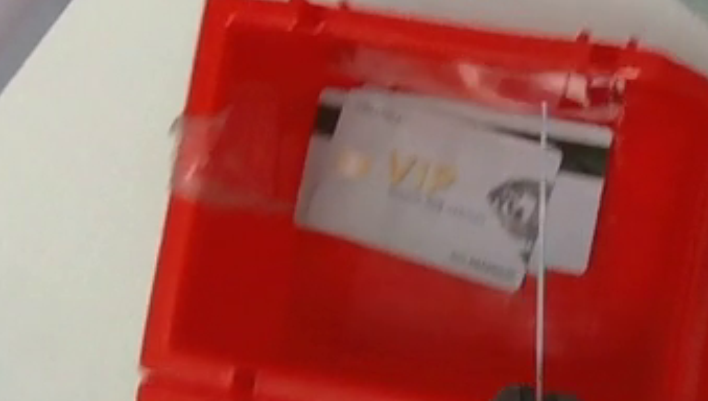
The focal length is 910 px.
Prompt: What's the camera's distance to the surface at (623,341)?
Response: 0.317 meters

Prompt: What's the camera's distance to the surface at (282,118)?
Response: 0.337 meters

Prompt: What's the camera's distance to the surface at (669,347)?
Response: 0.280 meters

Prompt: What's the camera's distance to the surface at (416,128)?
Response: 0.347 meters

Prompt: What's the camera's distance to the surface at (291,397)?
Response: 0.276 meters

